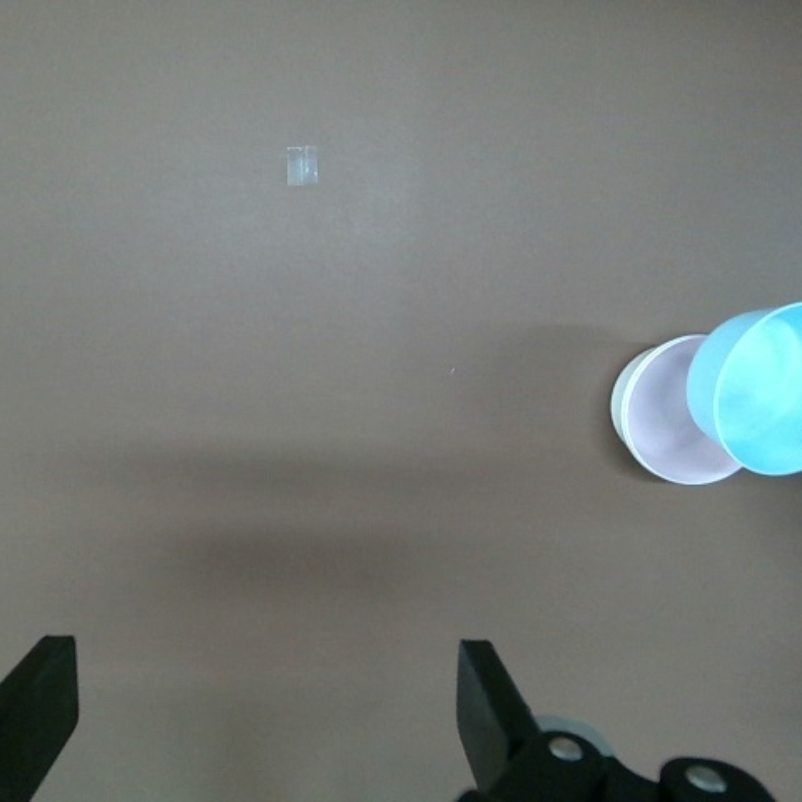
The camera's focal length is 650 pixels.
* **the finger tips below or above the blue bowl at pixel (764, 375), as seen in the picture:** below
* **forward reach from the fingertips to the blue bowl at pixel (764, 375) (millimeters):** 297
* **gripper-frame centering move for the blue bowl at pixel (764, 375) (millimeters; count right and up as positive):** (331, 60)
